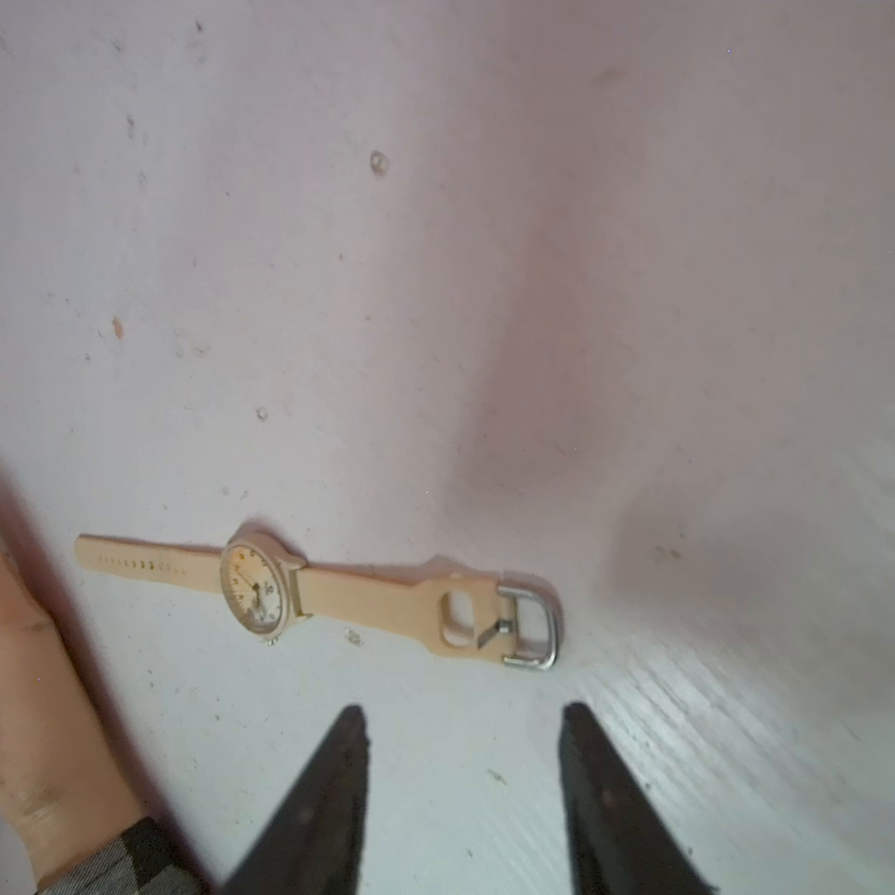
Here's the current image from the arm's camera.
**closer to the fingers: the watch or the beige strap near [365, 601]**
the beige strap

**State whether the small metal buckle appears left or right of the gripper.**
right

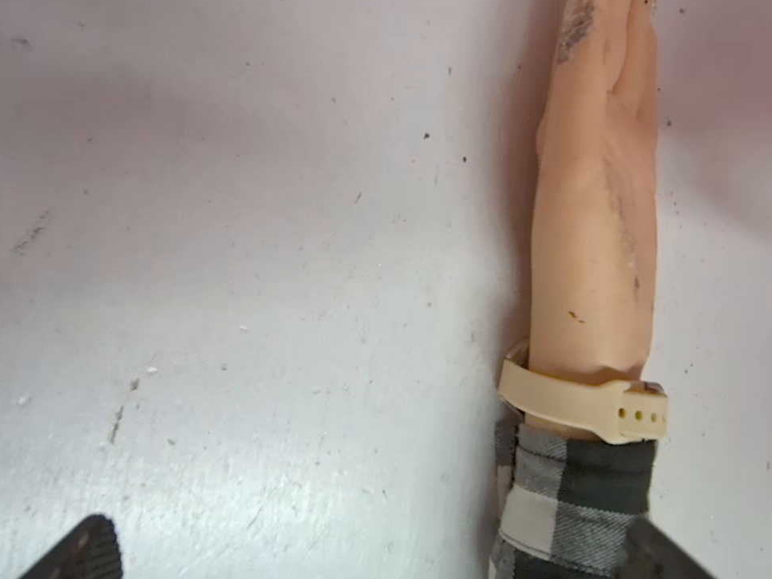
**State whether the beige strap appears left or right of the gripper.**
right

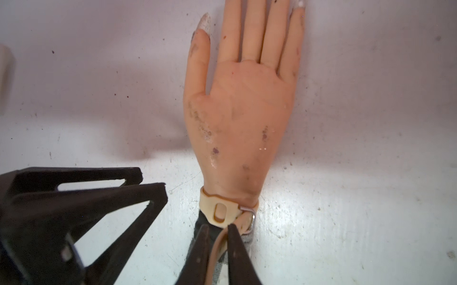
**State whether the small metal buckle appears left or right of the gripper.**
right

